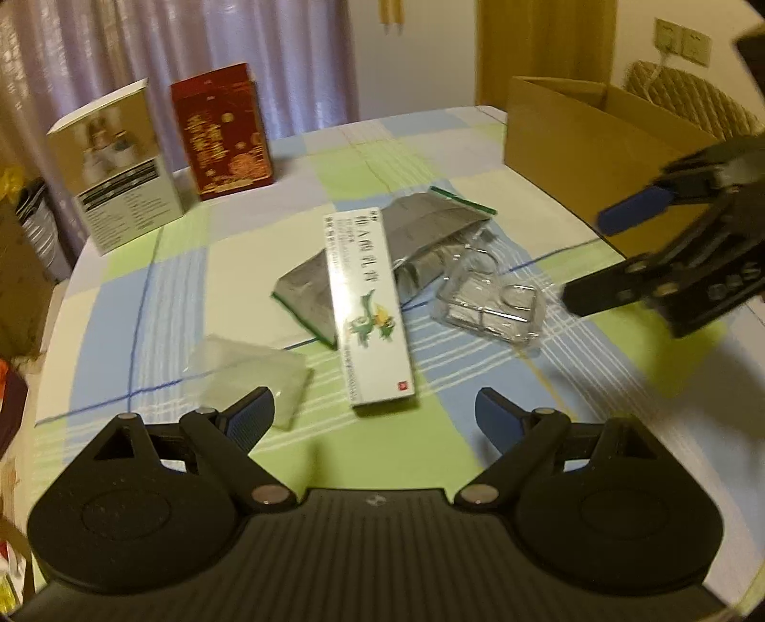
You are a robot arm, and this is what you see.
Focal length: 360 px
> What's the box @ 365,299's width? (Unit: cm) Leave out the unit.
3.9
